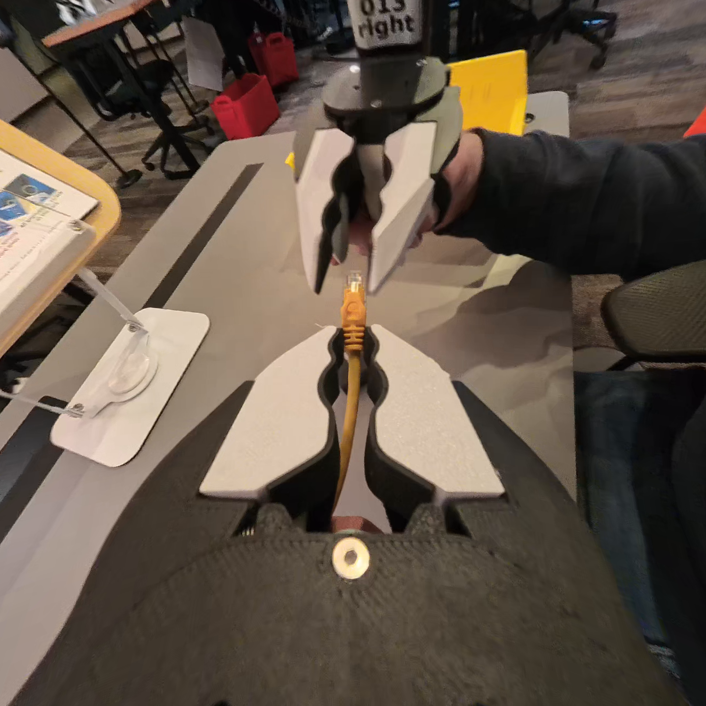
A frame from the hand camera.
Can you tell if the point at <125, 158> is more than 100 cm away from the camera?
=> Yep
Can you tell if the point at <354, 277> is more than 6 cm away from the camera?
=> Yep
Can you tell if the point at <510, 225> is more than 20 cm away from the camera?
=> Yep
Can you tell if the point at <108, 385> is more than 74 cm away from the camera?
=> Nope
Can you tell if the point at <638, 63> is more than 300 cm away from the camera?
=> Nope
